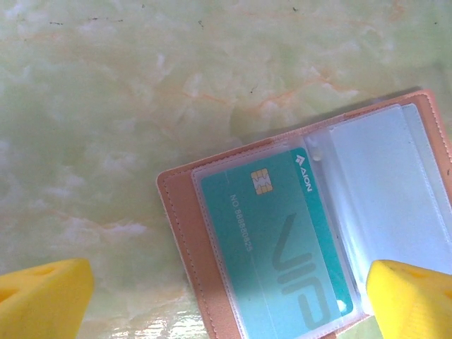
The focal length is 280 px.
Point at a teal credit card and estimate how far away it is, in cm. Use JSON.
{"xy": [286, 282], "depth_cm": 13.1}
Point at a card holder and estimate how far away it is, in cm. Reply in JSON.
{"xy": [376, 160], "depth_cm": 14.9}
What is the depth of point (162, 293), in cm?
12.8
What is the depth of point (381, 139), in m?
0.15
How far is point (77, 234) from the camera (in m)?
0.12
